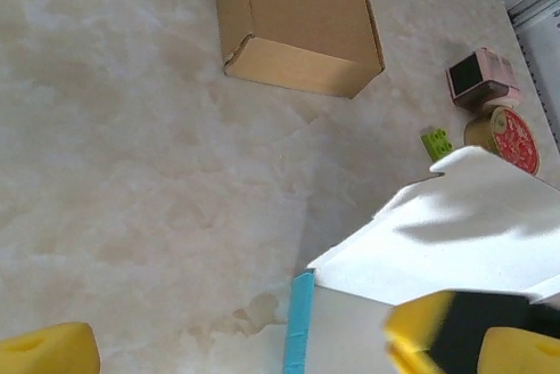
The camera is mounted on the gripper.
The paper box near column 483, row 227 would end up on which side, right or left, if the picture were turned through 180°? left
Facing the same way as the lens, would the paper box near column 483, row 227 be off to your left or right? right
